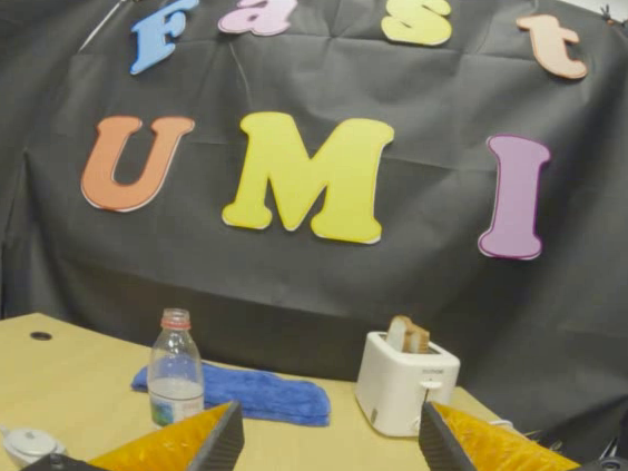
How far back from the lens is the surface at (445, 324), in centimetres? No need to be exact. The camera sees the surface at (445, 324) at a depth of 70 centimetres.
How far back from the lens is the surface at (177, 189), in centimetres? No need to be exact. The camera sees the surface at (177, 189) at a depth of 83 centimetres.
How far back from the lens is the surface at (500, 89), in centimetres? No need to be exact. The camera sees the surface at (500, 89) at a depth of 71 centimetres.
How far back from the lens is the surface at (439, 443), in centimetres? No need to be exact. The camera sees the surface at (439, 443) at a depth of 11 centimetres.
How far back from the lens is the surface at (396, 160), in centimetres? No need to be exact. The camera sees the surface at (396, 160) at a depth of 75 centimetres.
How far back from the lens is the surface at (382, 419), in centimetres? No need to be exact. The camera sees the surface at (382, 419) at a depth of 50 centimetres.
